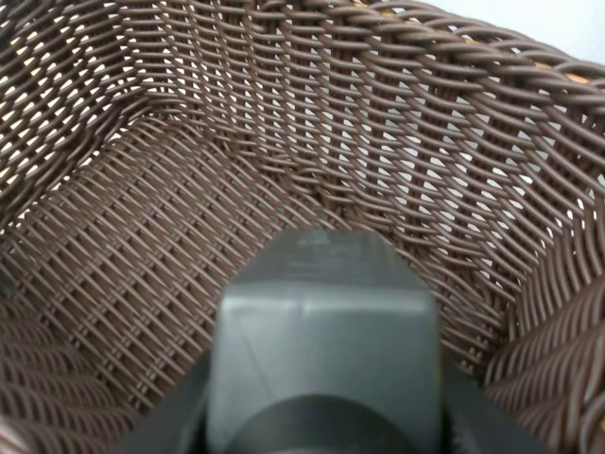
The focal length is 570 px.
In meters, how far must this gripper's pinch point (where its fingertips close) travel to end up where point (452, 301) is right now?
0.133

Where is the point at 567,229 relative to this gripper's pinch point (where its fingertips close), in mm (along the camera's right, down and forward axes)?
(86, -30, 75)

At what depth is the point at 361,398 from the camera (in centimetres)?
8.9

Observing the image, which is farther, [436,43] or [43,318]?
[43,318]

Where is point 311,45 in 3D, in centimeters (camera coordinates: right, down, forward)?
(0.2, -7.3, 23.2)

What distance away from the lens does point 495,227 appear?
22.0 cm

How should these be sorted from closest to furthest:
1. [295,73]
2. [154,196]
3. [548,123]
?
[548,123] → [295,73] → [154,196]

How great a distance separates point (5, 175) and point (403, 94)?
0.202 meters

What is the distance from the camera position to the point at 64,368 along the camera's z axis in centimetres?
21.9

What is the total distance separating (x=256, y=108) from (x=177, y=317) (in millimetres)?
105

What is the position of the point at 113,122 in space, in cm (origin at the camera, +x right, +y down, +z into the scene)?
(-10.6, -5.9, 32.0)

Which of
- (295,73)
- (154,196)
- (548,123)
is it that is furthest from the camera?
(154,196)

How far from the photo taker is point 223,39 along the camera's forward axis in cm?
26.7

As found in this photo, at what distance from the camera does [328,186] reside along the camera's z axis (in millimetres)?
267

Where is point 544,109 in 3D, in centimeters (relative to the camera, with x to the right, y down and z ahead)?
(7.5, -3.8, 18.3)

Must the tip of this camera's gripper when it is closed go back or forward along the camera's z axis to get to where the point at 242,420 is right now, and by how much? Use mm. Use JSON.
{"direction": "back", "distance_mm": 31}

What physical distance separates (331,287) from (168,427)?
3.5cm

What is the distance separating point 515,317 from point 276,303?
0.155 m

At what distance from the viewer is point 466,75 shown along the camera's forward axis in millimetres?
195

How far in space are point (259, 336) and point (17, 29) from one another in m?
0.250

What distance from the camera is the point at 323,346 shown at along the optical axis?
0.089 meters

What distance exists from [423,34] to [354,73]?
3.8 cm

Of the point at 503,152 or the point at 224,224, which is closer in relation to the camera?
the point at 503,152

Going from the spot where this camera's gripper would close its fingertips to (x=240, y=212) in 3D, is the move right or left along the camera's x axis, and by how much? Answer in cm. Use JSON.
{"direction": "left", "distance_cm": 3.4}

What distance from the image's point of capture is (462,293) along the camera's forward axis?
9.46 inches

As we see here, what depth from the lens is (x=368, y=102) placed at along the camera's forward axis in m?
0.230

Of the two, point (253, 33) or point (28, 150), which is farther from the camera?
point (28, 150)
